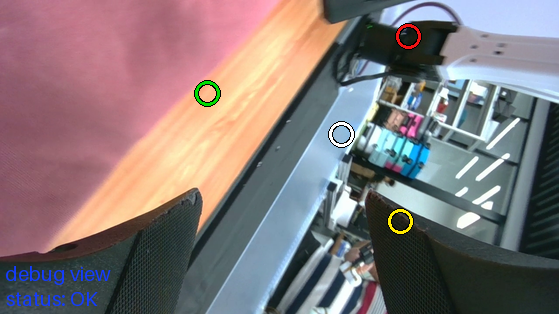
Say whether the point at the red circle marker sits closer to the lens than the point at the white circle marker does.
Yes
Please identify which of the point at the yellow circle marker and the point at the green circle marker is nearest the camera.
The point at the yellow circle marker
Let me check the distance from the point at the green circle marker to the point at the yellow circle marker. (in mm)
162 millimetres
